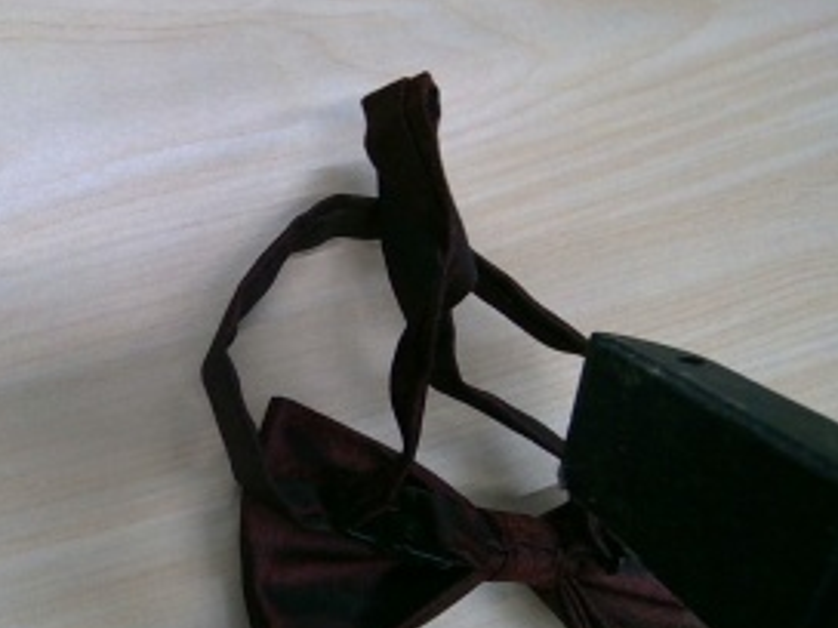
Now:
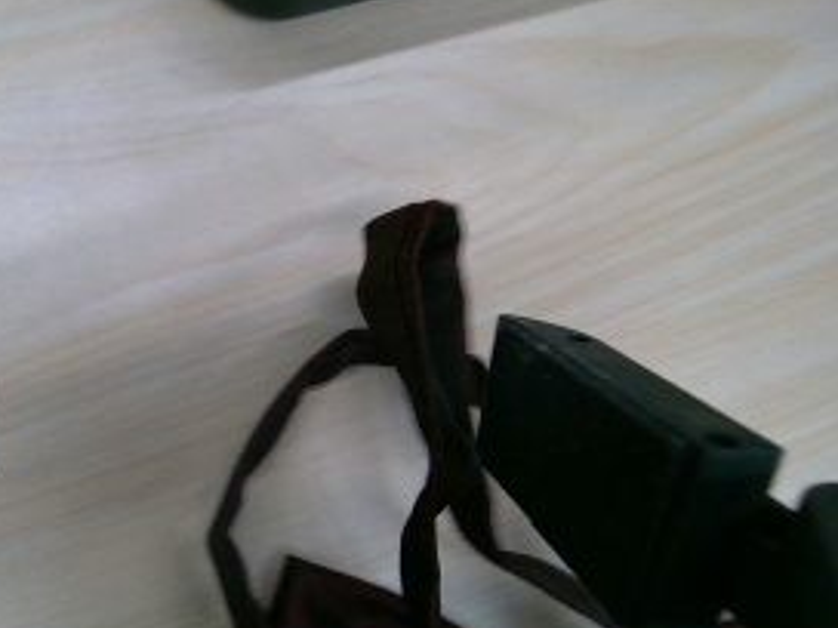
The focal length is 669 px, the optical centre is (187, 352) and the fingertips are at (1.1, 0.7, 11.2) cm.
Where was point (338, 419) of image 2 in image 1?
[322, 283]
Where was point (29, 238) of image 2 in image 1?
[50, 104]
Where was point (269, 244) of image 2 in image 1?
[268, 128]
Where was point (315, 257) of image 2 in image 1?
[306, 143]
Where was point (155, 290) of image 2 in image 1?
[162, 158]
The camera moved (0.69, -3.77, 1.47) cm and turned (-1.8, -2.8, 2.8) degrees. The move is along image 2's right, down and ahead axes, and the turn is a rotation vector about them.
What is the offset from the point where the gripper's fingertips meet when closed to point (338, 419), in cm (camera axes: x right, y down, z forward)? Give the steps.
In image 1: (322, 283)
Lens distortion: small
Corrected for the turn = (322, 283) rotated by (1.8, 2.8, -2.8) degrees = (353, 253)
Parallax in y = 253 - 419 = -166 px
Pixels from centre = 253 - 352 = -99 px
Depth = (focal length × move down - pixels from centre × move ahead) / parallax = (669 × (-3.77) - (-99) × 1.47) / (-166) = (-2522.13 - (-145.53)) / (-166) = -2376.6 / (-166) = 14.3 cm
Right of the camera = (x - centre x) × depth / focal length = (338 - 187) × 14.3 / 669 = 3.2 cm
Down from the camera = (y - centre y) × depth / focal length = (419 - 352) × 14.3 / 669 = 1.4 cm
Offset = (right, down, depth) - fingertips = (3.2, 1.4, 14.3) - (1.1, 0.7, 11.2) = (2.1, 0.7, 3.1) cm
Would the fingertips close on that exact spot? no
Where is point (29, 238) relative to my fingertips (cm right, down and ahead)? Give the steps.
In image 1: (50, 104)
Lens distortion: small
Corrected for the turn = (50, 104) rotated by (1.8, 2.8, -2.8) degrees = (70, 88)
Parallax in y = 88 - 238 = -150 px
Pixels from centre = 88 - 352 = -264 px
Depth = (focal length × move down - pixels from centre × move ahead) / parallax = (669 × (-3.77) - (-264) × 1.47) / (-150) = (-2522.13 - (-388.08)) / (-150) = -2134.05 / (-150) = 14.2 cm
Right of the camera = (x - centre x) × depth / focal length = (29 - 187) × 14.2 / 669 = -3.4 cm
Down from the camera = (y - centre y) × depth / focal length = (238 - 352) × 14.2 / 669 = -2.4 cm
Offset = (right, down, depth) - fingertips = (-3.4, -2.4, 14.2) - (1.1, 0.7, 11.2) = (-4.5, -3.1, 3.0) cm
Would the fingertips close on that exact spot? no
